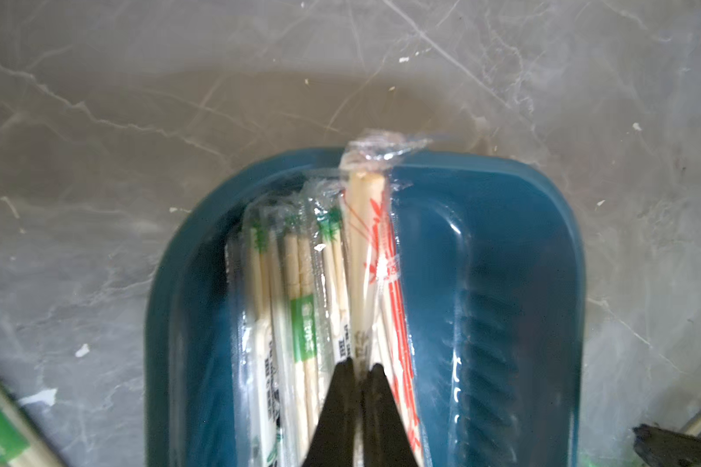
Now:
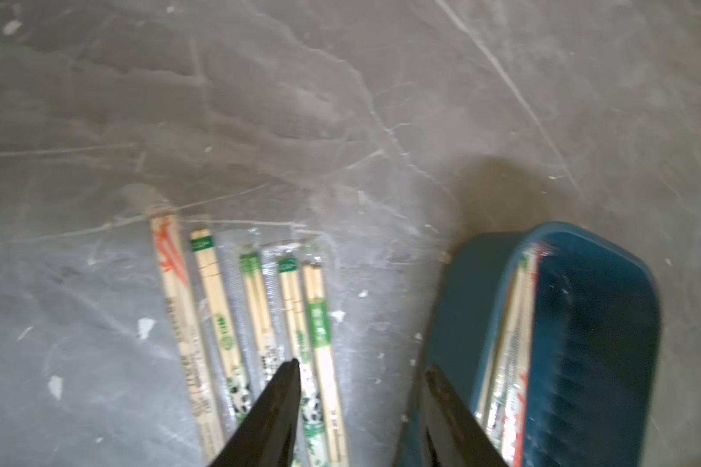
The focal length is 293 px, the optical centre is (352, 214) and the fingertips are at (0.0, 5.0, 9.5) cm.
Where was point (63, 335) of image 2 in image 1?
out of view
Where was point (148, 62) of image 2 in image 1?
out of view
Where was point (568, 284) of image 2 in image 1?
[457, 217]
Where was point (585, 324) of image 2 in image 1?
[493, 271]
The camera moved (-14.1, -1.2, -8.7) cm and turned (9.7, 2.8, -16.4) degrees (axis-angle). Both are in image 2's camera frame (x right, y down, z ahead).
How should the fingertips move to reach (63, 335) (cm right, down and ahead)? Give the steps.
Match in image 1: out of view, so can't triangulate
Depth ≈ 14.2 cm
Right of the camera ≈ -14.1 cm
Down from the camera ≈ 5.5 cm
Offset = (right, down, depth) - fingertips = (-14.1, 5.5, 14.2) - (0.0, 5.0, 9.5) = (-14.1, 0.5, 4.7) cm
Between the fingers? no
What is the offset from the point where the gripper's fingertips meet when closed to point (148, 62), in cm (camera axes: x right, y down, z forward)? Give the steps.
Match in image 1: out of view, so can't triangulate
Depth ≈ 15.5 cm
Right of the camera ≈ -10.9 cm
Down from the camera ≈ -7.6 cm
Offset = (right, down, depth) - fingertips = (-10.9, -7.6, 15.5) - (0.0, 5.0, 9.5) = (-10.9, -12.6, 6.0) cm
Between the fingers? no
